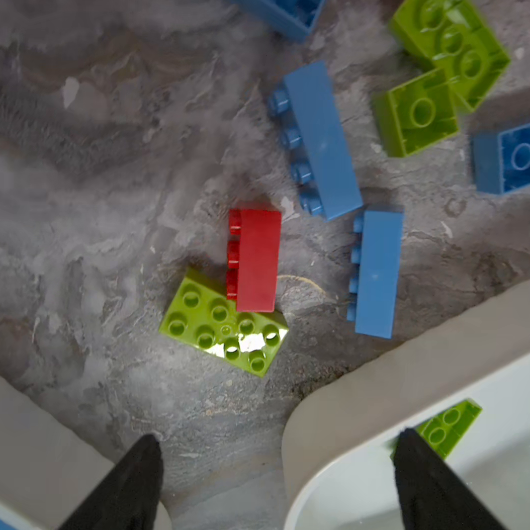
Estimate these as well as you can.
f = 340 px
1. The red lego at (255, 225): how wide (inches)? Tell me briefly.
About 1.0 inches across.
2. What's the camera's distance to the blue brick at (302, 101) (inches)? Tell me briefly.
It's about 5.8 inches away.
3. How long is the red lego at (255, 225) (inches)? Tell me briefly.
Probably 1.9 inches.
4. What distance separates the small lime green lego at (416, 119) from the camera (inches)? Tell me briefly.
Looks like 6.9 inches.
